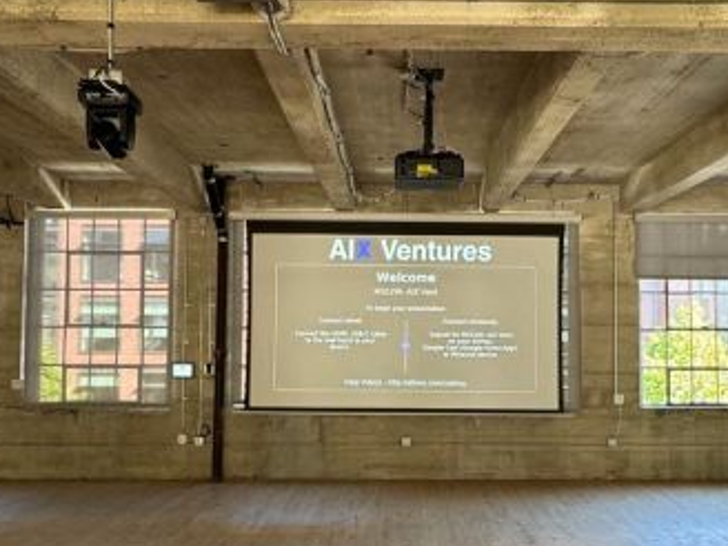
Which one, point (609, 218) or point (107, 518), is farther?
point (609, 218)

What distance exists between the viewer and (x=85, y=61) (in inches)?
178

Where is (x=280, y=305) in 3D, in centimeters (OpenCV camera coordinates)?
(-78, 32, 700)

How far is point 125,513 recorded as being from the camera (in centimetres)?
600

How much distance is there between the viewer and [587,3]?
2637mm

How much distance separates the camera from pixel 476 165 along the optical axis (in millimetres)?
6861

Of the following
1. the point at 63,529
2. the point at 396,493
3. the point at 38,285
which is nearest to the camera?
the point at 63,529

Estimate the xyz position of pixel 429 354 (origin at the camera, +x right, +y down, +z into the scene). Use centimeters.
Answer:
(65, 80, 693)

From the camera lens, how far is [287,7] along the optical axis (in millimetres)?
2733

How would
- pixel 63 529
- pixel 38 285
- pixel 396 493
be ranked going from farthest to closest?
pixel 38 285
pixel 396 493
pixel 63 529

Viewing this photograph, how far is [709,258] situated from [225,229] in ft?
16.8

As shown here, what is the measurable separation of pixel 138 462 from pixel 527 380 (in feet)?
13.3

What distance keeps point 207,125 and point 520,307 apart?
3291 millimetres

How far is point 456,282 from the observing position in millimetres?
6946

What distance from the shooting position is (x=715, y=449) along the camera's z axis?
718 centimetres

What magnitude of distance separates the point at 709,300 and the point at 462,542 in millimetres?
4278

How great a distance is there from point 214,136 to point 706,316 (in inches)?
209

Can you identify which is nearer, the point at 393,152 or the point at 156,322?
the point at 393,152

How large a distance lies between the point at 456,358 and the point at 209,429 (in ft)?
8.71

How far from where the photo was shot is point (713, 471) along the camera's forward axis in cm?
715

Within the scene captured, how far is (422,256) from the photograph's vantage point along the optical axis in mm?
6965

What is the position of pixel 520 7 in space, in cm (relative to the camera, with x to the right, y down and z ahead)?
(58, -97, 266)
